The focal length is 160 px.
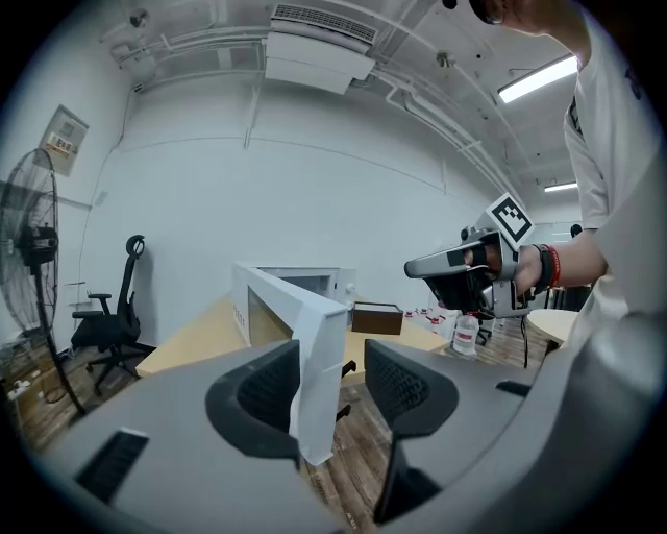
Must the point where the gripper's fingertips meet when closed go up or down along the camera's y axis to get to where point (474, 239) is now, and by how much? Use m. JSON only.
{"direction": "up", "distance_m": 0.088}

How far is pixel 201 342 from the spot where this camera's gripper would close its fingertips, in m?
0.567

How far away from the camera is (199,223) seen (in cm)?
115.0

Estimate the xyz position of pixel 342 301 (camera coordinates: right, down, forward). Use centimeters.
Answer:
(4.3, 16.1, 65.5)

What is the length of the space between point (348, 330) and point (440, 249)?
7.143 ft

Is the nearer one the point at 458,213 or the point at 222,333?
the point at 222,333

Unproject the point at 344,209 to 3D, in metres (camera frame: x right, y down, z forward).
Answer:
(0.127, -0.568, 1.578)

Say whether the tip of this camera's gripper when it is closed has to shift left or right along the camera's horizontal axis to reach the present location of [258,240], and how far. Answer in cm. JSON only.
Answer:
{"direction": "left", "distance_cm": 66.3}

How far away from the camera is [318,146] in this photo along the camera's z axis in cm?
146.1

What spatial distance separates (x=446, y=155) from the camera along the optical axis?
2.170 m

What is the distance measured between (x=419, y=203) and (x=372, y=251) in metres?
1.043

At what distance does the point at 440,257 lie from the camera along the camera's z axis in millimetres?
181

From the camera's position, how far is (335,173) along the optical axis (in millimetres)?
1532

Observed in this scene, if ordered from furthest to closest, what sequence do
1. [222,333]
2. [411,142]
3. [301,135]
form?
[411,142] → [301,135] → [222,333]

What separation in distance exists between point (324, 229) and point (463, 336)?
207.6cm

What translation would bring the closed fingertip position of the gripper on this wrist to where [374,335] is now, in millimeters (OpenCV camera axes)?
(168, 242, 499)

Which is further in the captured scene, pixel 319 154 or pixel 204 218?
pixel 319 154

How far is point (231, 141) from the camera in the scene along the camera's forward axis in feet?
3.857

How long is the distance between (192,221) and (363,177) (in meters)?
1.792

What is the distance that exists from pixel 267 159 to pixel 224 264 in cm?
107.6

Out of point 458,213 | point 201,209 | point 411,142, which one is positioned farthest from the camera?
point 458,213

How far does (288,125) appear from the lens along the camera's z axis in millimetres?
1344

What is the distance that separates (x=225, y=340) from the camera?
1.467ft

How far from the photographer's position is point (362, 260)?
1665 mm

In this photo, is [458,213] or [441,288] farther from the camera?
[458,213]

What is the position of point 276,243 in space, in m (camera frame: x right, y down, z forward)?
(-0.503, -0.186, 1.382)

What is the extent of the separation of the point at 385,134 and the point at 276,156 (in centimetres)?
150.1
